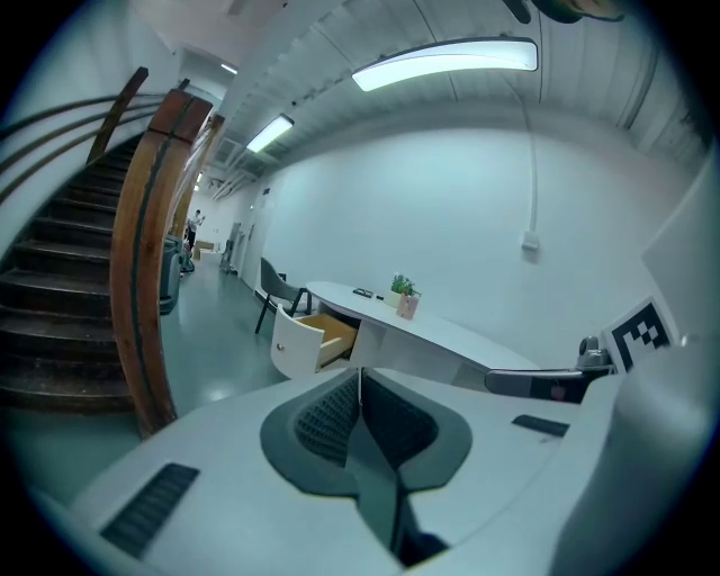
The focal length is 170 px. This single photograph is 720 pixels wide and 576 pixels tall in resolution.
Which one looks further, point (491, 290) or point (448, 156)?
point (448, 156)

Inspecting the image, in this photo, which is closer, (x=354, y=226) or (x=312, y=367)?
(x=312, y=367)

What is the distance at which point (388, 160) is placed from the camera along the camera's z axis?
1324mm

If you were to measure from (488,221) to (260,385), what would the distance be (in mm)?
1840

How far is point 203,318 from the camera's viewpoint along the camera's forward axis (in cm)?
144.9

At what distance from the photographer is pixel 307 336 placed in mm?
549

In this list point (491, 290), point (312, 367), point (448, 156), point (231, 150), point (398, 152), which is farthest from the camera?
point (231, 150)

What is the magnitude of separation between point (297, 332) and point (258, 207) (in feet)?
11.858

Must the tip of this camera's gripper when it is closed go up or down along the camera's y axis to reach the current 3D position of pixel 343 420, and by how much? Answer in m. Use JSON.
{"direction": "down", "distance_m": 0.026}

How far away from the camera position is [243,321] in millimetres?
1729

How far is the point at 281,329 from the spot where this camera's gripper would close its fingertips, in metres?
0.566

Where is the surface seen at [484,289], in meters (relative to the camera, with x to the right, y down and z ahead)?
(0.738, 0.028, 0.867)

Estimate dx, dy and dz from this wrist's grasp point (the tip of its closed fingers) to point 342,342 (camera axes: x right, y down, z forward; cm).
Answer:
(-7.7, 19.5, 59.8)

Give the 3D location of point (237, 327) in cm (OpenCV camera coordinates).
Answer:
(-128.6, 45.9, 156.4)

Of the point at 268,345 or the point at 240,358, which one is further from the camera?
the point at 268,345

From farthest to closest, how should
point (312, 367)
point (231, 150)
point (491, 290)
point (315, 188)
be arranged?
point (231, 150), point (315, 188), point (491, 290), point (312, 367)

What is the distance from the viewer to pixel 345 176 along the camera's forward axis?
1.618m

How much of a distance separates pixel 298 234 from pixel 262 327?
1.190m

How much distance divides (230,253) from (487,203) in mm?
4587

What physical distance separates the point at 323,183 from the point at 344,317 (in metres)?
1.699

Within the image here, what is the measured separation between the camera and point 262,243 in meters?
2.665

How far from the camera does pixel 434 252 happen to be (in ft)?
3.472

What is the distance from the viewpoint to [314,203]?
1879 mm

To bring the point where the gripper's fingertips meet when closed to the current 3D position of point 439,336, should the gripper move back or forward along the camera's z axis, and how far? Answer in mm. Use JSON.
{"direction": "forward", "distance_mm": 515}

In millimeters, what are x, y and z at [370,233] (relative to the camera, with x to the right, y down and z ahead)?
(99, -427, 1368)

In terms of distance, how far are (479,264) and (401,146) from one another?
48.55 inches

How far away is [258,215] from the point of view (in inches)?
118.13
